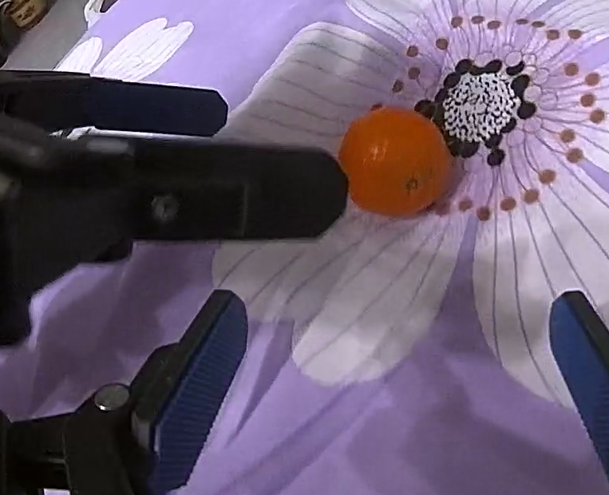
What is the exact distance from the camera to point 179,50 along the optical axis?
0.32 m

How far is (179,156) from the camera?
0.257 feet

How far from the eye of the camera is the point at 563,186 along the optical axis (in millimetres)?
166

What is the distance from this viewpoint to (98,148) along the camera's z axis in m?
0.07

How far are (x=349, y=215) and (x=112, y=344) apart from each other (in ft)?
0.38

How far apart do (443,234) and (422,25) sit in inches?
4.00

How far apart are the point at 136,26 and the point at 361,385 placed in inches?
14.27

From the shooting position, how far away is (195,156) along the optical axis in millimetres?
80

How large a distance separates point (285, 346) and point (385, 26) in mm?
156

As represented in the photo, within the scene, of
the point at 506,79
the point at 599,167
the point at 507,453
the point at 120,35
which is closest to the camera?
the point at 507,453

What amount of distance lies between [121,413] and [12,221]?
0.04 meters

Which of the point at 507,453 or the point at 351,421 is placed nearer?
the point at 507,453

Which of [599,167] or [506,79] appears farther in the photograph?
[506,79]

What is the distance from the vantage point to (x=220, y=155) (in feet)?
0.27

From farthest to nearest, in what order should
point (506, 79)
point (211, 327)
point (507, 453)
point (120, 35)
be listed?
point (120, 35) > point (506, 79) > point (507, 453) > point (211, 327)

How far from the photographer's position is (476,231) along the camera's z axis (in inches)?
7.07

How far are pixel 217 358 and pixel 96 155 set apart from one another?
0.05 m

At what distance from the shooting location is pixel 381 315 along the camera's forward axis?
179mm

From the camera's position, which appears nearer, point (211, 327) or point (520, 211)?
point (211, 327)

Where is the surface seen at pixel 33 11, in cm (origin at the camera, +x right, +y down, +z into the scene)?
(-130.8, -98.7, 182.2)

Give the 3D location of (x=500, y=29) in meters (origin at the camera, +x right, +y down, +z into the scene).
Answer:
(0.085, -0.096, 0.189)

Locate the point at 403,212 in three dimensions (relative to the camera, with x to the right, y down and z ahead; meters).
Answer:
(0.038, -0.013, 0.184)

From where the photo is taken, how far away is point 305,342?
18.3 centimetres
